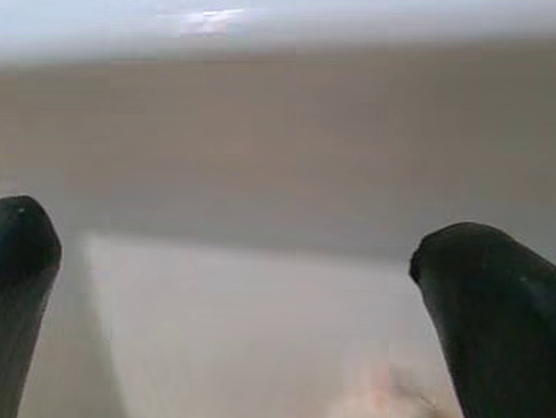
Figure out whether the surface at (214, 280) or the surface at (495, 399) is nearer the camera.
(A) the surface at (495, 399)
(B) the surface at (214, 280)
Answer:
A
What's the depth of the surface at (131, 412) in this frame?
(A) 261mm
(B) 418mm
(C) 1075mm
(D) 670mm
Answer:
A
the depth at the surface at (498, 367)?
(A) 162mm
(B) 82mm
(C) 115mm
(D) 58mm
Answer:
B
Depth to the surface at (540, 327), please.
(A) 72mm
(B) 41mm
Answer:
A
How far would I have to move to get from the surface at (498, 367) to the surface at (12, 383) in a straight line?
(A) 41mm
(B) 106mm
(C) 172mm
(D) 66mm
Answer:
D
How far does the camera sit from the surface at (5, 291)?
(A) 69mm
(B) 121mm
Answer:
A
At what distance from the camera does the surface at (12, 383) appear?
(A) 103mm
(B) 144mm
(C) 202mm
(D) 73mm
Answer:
D
